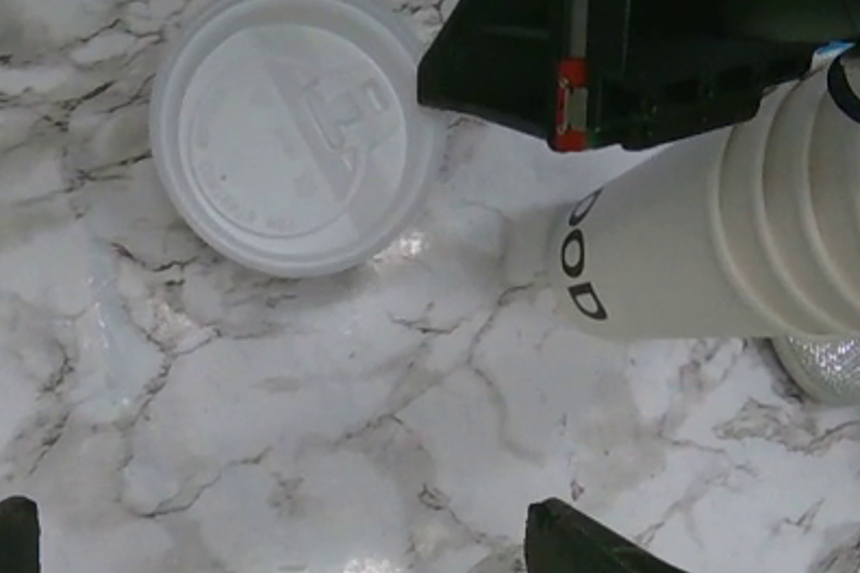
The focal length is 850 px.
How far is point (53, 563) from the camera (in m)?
0.299
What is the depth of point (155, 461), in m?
0.311
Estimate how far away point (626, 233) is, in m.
0.308
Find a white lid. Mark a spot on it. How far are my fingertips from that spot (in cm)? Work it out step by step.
Where the fingertips would meet: pixel (281, 521), depth ≈ 14.9 cm
White lid: pixel (296, 144), depth ≈ 27.4 cm
Ahead = object depth − fingertip depth = 27.4 − 14.9 = 12.5 cm
Right of the fingertips ≈ -0.1 cm
Down from the fingertips ≈ -10.6 cm
Total distance = √(ahead² + right² + down²) = √(12.5² + (-0.1)² + (-10.6)²) = 16.4 cm
